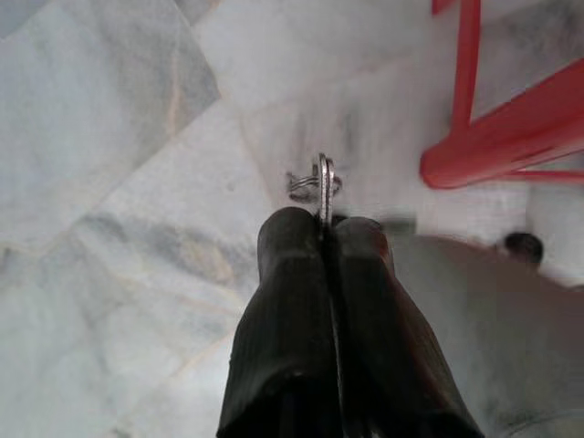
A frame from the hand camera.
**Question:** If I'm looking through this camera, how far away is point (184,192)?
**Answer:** 64.9 centimetres.

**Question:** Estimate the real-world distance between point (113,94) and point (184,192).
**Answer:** 21.6 centimetres.

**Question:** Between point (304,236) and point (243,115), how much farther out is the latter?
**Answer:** 55.7 centimetres.

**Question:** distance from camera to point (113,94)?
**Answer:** 65.5 centimetres.

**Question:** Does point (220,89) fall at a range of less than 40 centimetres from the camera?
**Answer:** No.

